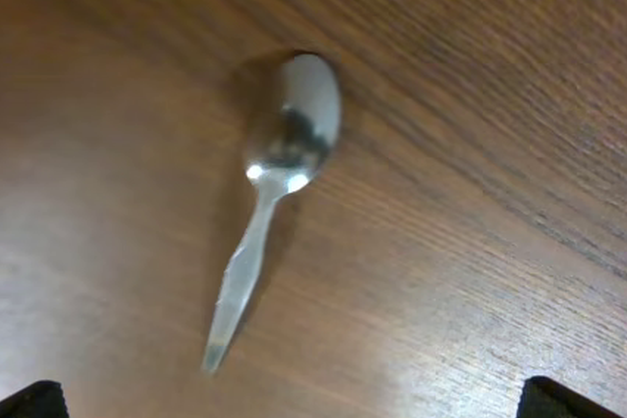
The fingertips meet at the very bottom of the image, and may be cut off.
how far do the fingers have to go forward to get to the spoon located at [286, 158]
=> 75 millimetres
